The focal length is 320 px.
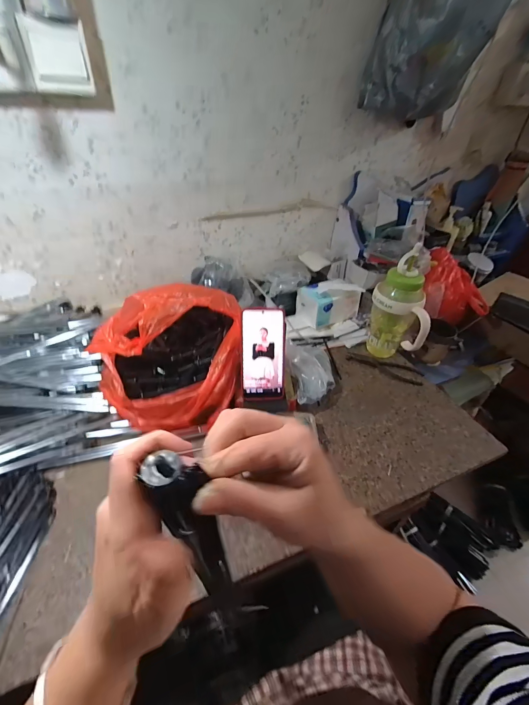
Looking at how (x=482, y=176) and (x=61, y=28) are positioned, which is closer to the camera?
(x=61, y=28)

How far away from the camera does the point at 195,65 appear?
1.952 feet

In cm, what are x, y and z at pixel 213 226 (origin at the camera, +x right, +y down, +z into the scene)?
(-12.7, -31.6, 80.7)

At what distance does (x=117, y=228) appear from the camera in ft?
2.351

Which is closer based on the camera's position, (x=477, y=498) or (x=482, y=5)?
(x=482, y=5)

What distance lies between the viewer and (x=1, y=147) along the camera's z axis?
1.853ft

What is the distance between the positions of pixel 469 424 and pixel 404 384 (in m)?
0.145

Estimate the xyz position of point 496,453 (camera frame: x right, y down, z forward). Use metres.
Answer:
(0.436, 0.190, 0.605)

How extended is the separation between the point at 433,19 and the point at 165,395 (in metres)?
0.854

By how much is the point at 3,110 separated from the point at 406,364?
915 millimetres

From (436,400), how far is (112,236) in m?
0.796

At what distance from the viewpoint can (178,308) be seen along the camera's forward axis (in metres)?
0.594

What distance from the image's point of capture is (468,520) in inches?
45.88

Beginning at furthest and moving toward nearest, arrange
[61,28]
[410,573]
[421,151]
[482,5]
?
[421,151] > [482,5] > [61,28] > [410,573]

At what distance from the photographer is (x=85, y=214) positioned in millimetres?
680

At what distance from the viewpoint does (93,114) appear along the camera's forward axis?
0.583 m

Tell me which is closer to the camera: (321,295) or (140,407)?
(140,407)

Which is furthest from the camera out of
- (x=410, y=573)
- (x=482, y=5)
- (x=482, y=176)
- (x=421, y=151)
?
(x=482, y=176)

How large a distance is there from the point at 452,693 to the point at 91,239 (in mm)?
865

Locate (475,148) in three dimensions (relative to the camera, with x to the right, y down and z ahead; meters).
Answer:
(0.629, -0.609, 0.961)

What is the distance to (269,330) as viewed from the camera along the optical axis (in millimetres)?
566

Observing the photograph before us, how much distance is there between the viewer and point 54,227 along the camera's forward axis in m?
0.672
